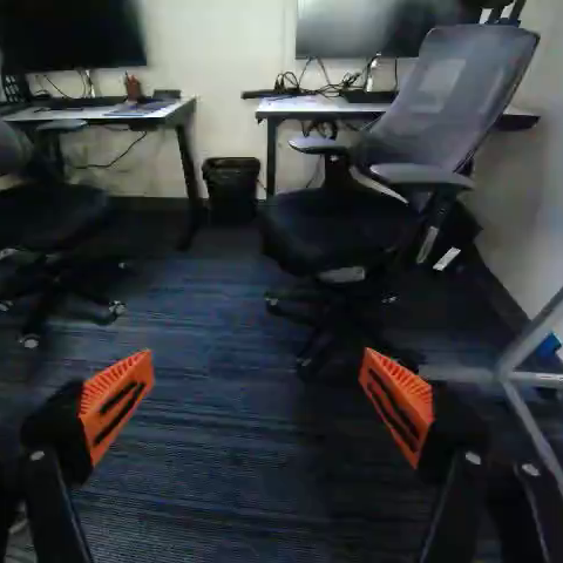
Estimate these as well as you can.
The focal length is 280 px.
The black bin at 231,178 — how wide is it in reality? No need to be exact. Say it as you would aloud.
thirty-one centimetres
